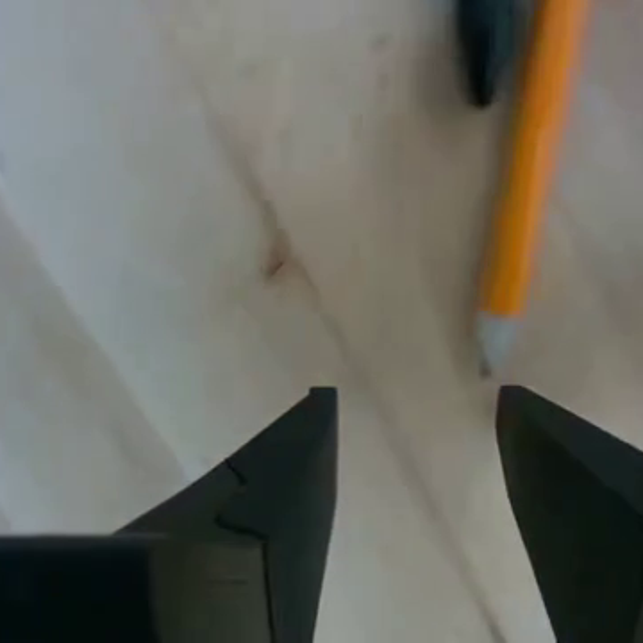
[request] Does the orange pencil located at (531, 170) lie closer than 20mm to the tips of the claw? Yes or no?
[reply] No.
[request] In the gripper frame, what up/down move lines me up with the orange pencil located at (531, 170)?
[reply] Up 45mm.
